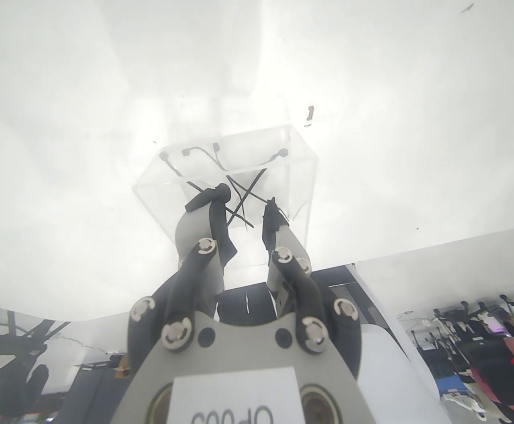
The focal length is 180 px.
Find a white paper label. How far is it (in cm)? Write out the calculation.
Position in the image: (234, 395)
Endpoints: (170, 395), (298, 395)
Apparent span = 298 - 170 = 128 px
True span: about 3.3 cm
Depth = focal length * true span / apparent span = 180 * 3.3 / 128 = 4.6 cm
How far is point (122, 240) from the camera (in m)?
0.186
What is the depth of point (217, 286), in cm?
8.7
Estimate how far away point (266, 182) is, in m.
0.146
